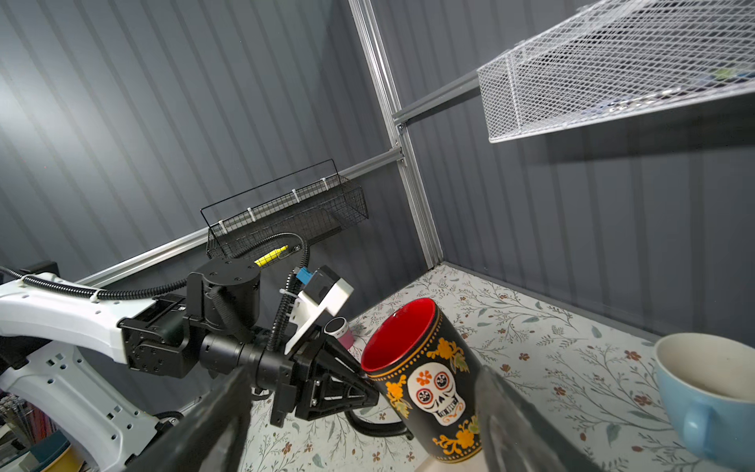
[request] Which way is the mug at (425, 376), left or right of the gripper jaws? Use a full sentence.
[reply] Relative to the gripper, the mug at (425, 376) is on the right.
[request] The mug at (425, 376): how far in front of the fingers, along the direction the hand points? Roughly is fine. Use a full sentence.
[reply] The forward distance from the fingertips along the approach axis to the mug at (425, 376) is 9 cm.
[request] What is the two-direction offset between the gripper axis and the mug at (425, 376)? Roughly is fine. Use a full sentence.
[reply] In the tool frame, pointing the fingers straight at the mug at (425, 376) calls for a shift of 5 cm right and 12 cm down.
